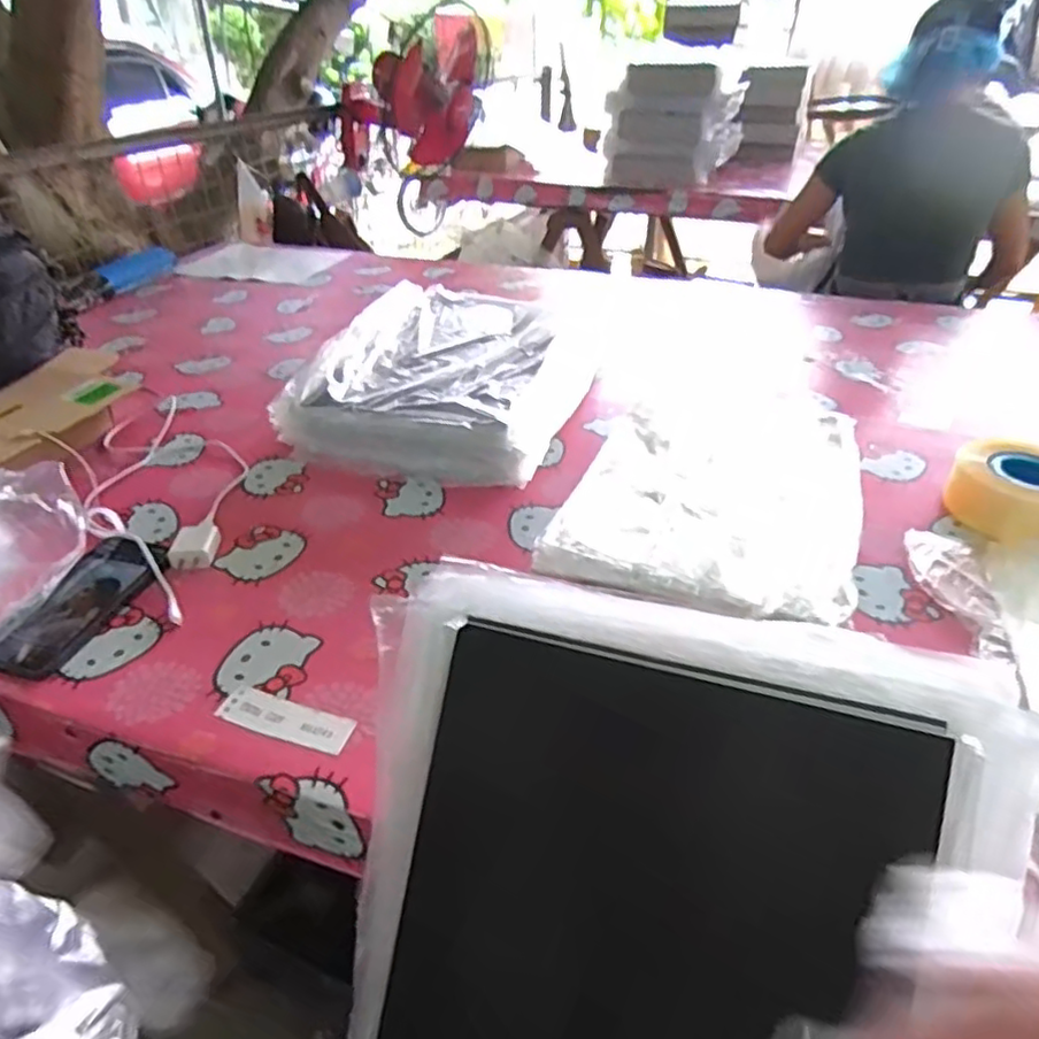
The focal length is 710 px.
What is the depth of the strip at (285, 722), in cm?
53.4
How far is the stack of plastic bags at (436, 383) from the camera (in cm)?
92.6
